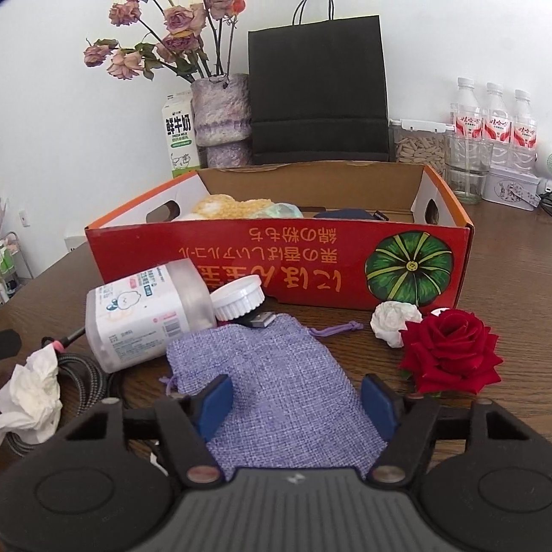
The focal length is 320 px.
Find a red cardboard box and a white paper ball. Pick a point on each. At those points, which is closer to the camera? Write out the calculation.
Red cardboard box: pixel (297, 263), depth: about 21.4 cm
White paper ball: pixel (394, 318), depth: about 18.9 cm
Depths: 18.9 < 21.4
Closer: white paper ball
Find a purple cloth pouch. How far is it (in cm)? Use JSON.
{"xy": [280, 373], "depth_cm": 15.2}
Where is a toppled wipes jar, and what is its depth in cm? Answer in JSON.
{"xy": [144, 314], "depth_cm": 17.3}
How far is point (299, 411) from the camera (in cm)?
13.6
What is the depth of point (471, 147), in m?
0.421
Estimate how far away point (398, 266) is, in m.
0.196
